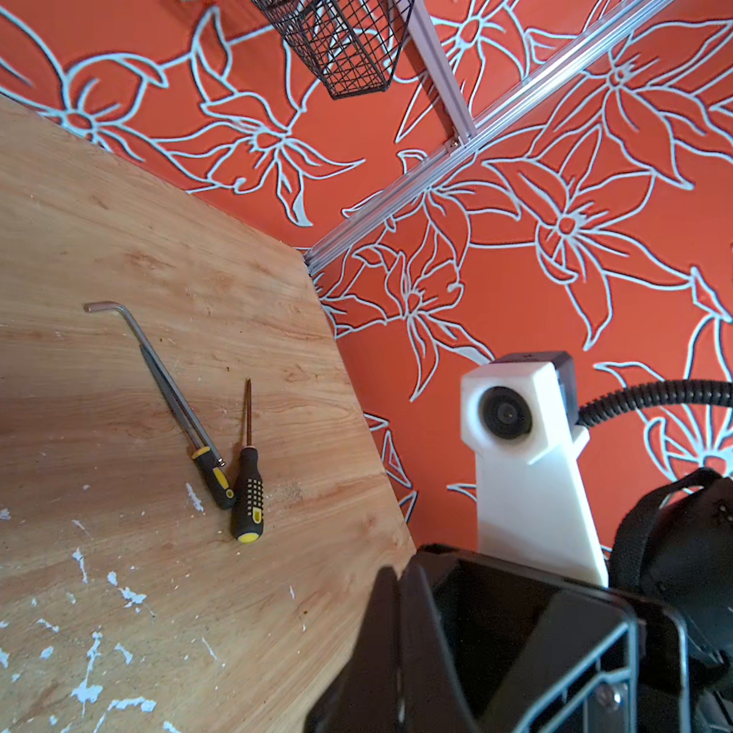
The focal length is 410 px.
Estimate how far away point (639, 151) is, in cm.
66.3
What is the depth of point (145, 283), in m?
0.458
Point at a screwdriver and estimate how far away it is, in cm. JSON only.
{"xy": [250, 507], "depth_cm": 40.3}
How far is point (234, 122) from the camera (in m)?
0.577
